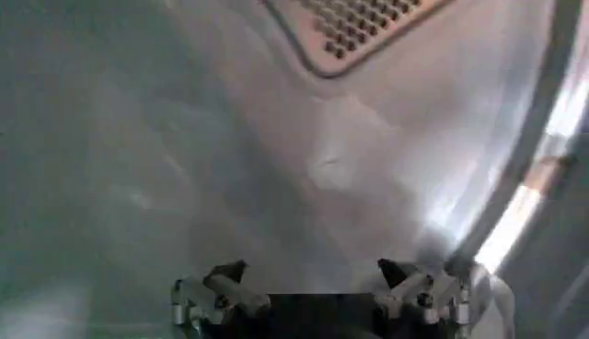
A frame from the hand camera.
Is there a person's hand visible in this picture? No, there is no hand in view.
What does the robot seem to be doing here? It seems to be reaching its open gripper into a metal drum, perhaps to load or unload something.
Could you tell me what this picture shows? A two-fingered gripper points into a shiny metal interior with a curved rim and a panel full of small holes.
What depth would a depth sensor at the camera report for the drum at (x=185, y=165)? About 19.0 centimetres
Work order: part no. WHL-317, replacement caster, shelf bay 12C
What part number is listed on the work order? WHL-317
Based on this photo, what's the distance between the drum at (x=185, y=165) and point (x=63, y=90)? About 7.4 centimetres
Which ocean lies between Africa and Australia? The Indian Ocean lies between Africa and Australia.
